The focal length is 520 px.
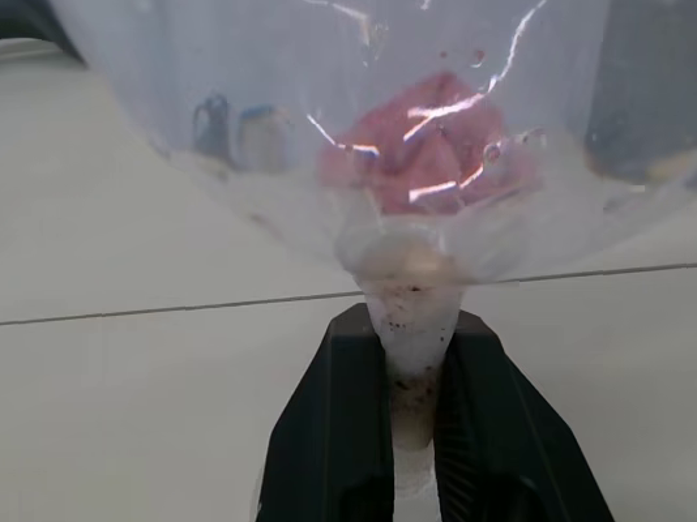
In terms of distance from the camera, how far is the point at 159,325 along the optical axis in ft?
0.628

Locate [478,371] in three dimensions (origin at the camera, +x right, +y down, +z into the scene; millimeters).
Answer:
(18, 15, 71)

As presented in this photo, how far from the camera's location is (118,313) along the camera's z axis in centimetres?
19.9

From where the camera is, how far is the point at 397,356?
2.87 inches

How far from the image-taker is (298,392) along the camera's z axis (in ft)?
0.225

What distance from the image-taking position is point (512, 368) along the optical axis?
0.072 metres

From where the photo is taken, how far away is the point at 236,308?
0.633 feet

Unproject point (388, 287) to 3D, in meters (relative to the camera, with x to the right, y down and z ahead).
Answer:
(0.005, 0.003, 0.062)

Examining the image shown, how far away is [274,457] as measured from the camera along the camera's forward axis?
62 millimetres

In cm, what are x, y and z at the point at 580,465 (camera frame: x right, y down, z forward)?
(2.8, 2.5, 6.2)

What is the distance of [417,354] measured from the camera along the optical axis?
0.073m

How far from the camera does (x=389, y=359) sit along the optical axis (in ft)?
0.240
